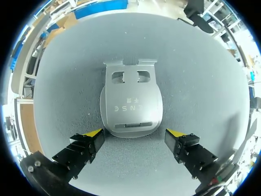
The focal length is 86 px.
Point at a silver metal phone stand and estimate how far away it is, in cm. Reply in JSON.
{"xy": [132, 104], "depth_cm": 9.5}
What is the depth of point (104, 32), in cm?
11.6
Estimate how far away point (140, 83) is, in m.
0.097
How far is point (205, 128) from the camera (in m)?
0.121
